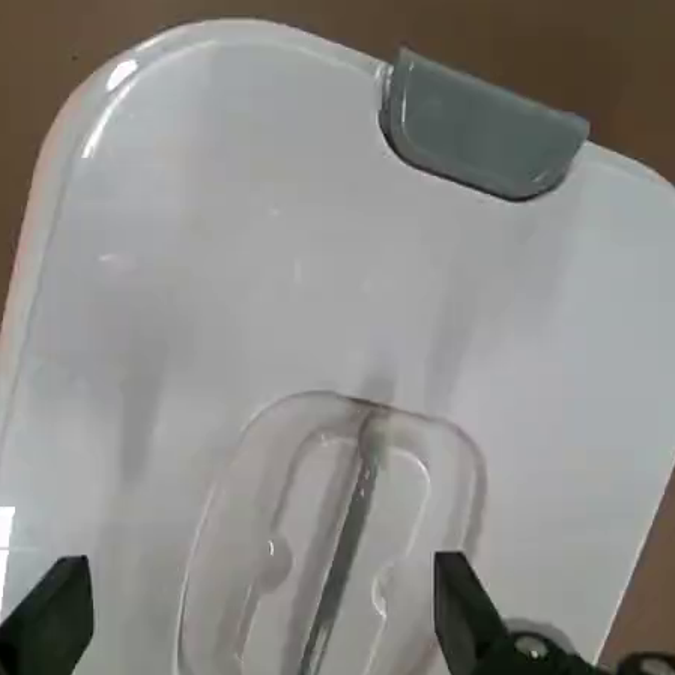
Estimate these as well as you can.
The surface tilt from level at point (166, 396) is 4 degrees.
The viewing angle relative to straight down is 14 degrees.
